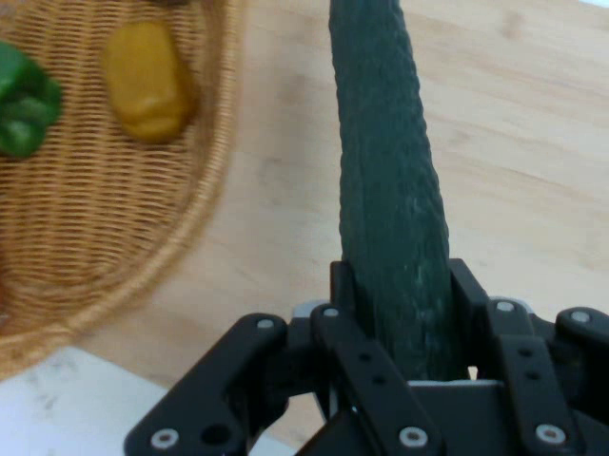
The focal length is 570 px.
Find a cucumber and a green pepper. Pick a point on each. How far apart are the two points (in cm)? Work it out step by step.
Cucumber: at (394, 230), depth ≈ 17.8 cm
Green pepper: at (30, 95), depth ≈ 39.4 cm
Difference in the image plane ≈ 23.2 cm
Depth difference = 39.4 − 17.8 = 21.6 cm
Total distance = √(difference in the image plane² + depth difference²) = √(23.2² + 21.6²) = 31.7 cm
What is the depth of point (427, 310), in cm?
16.5
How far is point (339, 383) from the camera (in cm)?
12.0
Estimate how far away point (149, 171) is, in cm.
40.6
